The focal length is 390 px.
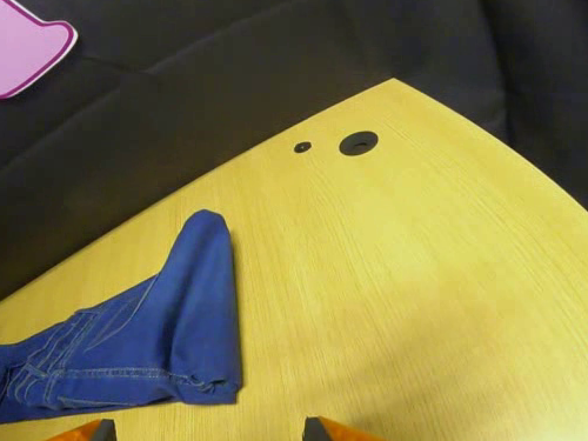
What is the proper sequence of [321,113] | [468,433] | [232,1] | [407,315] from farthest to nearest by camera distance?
1. [321,113]
2. [232,1]
3. [407,315]
4. [468,433]

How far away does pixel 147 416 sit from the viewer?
311 millimetres

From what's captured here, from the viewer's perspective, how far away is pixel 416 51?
55.8 cm

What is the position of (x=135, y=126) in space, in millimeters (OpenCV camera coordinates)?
(-223, -163, 505)

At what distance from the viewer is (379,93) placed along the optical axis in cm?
56.5

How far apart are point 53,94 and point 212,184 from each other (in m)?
0.293

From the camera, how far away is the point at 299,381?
0.948 ft

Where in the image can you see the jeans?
(137, 347)

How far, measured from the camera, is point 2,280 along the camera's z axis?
61.7 cm

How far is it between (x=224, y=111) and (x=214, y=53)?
0.352 feet

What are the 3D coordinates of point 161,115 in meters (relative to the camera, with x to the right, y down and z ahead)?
(-0.184, -0.179, 0.510)

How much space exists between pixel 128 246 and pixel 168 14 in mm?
418

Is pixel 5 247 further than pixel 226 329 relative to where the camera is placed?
Yes

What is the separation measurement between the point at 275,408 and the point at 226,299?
5.45 inches

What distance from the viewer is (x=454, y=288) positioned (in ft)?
0.949

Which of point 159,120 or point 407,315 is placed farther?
point 159,120

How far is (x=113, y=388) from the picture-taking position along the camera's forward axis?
0.322 meters

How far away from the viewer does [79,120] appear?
1.500 feet
